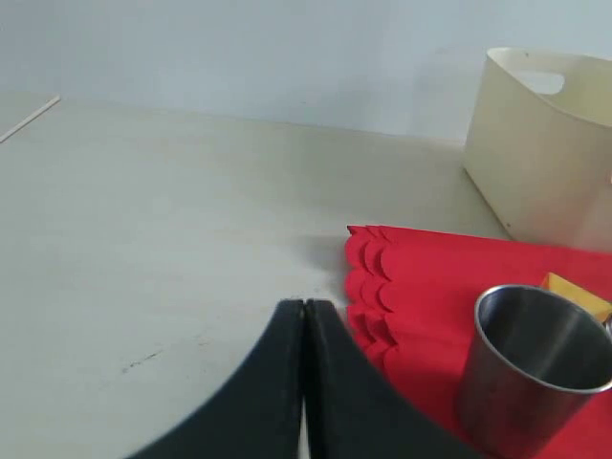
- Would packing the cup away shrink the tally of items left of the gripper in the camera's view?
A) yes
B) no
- B
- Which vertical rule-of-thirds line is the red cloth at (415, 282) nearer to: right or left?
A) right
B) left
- A
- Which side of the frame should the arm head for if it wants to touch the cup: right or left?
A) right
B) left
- A
